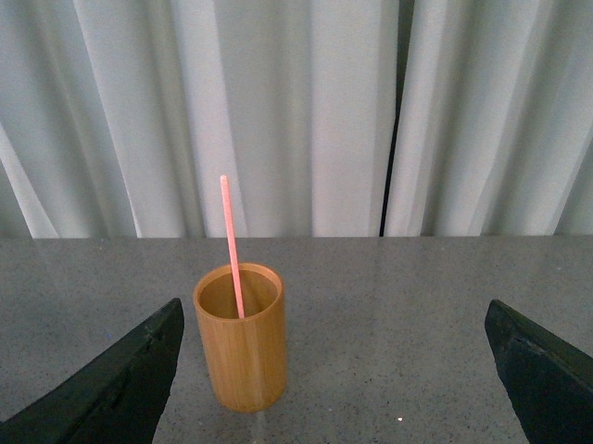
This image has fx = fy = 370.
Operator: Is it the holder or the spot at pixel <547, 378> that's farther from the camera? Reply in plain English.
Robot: The more distant is the holder.
